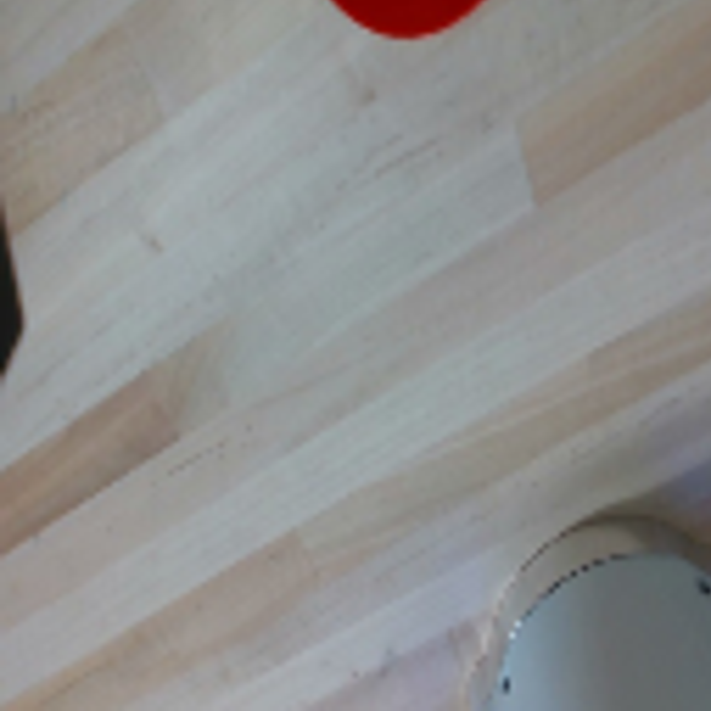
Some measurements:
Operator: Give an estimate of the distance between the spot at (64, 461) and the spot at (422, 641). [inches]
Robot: approx. 8.5 in
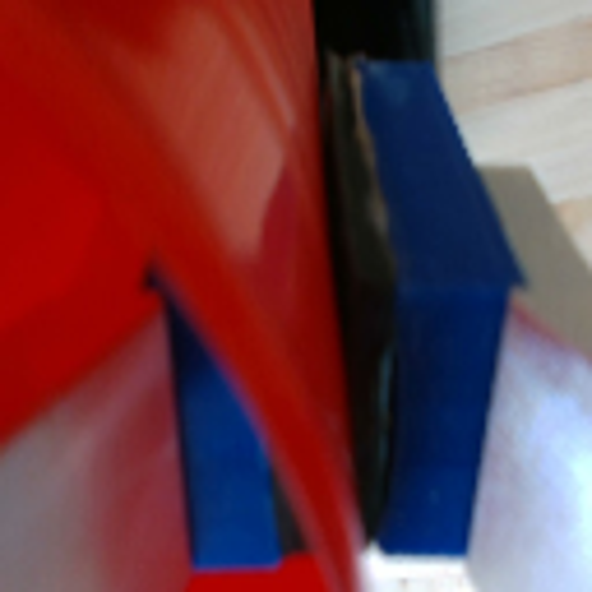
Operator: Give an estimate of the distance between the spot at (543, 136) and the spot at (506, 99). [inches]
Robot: approx. 1.5 in
